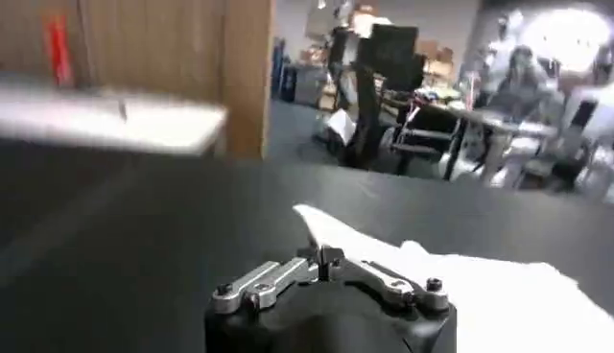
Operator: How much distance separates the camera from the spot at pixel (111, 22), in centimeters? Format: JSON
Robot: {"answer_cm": 119.6}
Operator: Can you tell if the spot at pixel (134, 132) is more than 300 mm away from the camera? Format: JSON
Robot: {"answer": true}
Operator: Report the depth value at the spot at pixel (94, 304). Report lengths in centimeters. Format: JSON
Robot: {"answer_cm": 25.0}
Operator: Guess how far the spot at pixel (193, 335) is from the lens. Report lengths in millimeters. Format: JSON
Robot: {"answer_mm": 237}
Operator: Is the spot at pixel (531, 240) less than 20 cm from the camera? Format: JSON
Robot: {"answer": false}
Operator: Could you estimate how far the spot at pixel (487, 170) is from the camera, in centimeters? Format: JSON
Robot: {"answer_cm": 186.5}
